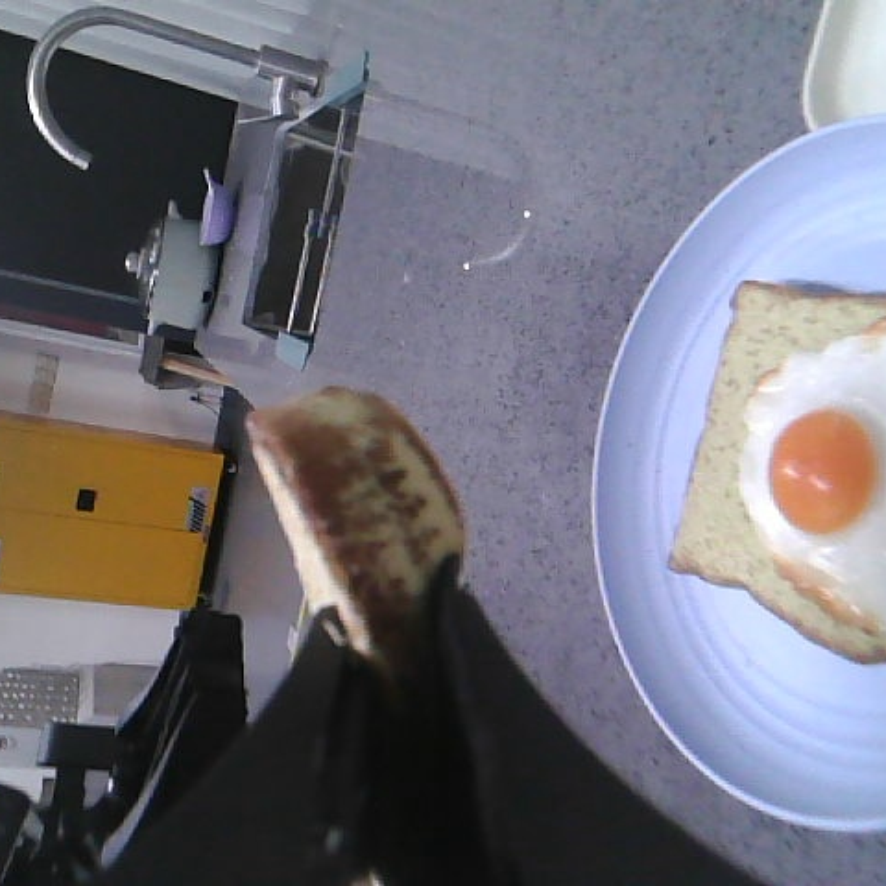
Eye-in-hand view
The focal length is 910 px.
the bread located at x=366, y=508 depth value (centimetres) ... 11.1
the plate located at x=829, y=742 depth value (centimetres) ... 29.7
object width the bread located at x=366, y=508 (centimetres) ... 2.2
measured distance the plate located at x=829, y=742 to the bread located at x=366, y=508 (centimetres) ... 25.5
